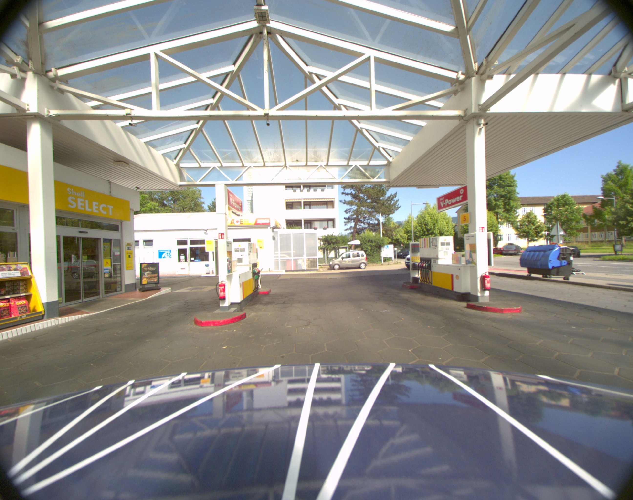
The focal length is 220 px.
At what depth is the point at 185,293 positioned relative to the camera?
9.95 metres

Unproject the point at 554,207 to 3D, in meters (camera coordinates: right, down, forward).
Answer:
(52.23, -9.97, 48.99)

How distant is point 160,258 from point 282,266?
9.43m

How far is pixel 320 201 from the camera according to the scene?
3163 cm

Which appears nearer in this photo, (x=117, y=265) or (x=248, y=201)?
(x=117, y=265)

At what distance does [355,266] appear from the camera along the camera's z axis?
65.6 ft

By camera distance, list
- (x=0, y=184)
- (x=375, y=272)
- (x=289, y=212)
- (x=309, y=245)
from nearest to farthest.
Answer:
(x=0, y=184)
(x=375, y=272)
(x=309, y=245)
(x=289, y=212)

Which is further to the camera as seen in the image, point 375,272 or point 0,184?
point 375,272

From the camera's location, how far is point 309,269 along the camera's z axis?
18.3 metres

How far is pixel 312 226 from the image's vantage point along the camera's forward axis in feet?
105

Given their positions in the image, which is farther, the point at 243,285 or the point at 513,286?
the point at 513,286

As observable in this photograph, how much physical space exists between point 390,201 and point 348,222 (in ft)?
21.1

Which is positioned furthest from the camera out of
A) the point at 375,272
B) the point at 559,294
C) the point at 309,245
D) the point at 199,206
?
the point at 199,206

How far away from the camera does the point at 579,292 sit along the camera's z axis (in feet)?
24.7

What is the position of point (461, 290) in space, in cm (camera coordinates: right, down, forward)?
(404, 108, 626)

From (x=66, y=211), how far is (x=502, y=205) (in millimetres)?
68876

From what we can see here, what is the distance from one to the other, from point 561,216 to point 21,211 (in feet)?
242

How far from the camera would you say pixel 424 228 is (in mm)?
32839

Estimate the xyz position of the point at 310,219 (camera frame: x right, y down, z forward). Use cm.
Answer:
(-97, -455, 3087)

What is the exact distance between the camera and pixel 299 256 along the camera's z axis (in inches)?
885

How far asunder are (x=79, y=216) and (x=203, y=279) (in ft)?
29.9

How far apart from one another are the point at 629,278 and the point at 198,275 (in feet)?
83.0

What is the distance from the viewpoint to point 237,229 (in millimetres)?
17534
